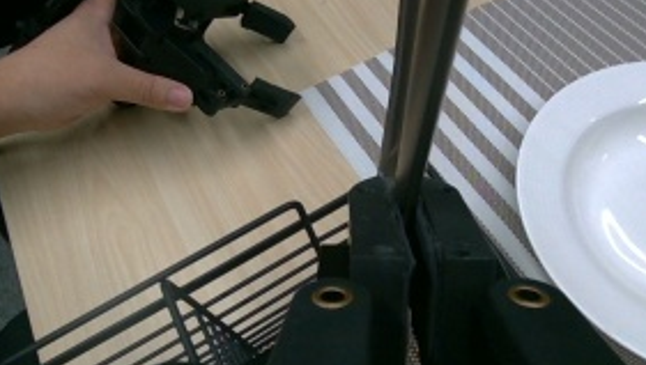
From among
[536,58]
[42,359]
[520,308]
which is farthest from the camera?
[536,58]

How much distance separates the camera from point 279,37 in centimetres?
41.7

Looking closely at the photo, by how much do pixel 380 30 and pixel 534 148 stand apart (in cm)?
17.8

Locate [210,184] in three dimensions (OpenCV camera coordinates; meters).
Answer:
(-0.079, 0.002, 0.360)

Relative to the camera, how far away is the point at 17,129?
13.16 inches

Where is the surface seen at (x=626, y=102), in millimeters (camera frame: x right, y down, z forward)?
(200, -53, 316)

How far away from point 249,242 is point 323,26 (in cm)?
20.6

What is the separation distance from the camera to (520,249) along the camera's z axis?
0.31 metres

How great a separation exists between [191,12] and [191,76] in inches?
1.61

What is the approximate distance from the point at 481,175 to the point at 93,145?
290mm

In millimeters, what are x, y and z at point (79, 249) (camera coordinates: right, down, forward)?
(-164, 45, 346)

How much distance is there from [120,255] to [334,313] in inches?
12.06

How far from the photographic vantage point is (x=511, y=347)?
0.202 feet

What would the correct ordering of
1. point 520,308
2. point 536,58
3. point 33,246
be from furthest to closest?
point 536,58
point 33,246
point 520,308

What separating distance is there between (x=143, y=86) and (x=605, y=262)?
303mm

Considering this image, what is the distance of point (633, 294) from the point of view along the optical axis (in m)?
0.26

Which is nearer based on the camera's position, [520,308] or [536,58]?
[520,308]

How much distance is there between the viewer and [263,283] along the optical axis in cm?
31.6

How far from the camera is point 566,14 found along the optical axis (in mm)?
400

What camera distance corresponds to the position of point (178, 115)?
1.299 feet

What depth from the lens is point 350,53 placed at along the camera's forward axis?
41.0cm

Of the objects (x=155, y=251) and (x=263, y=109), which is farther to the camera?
(x=263, y=109)
